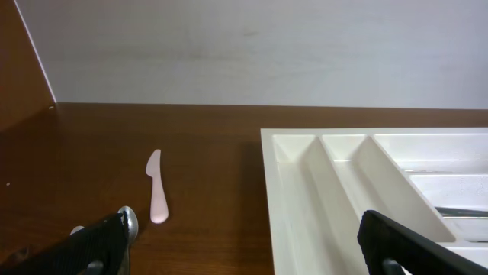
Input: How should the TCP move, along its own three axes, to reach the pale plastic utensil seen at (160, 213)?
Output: Left by 10.5 cm, down by 14.7 cm and forward by 16.4 cm
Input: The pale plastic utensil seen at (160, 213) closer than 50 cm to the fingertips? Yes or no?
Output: Yes
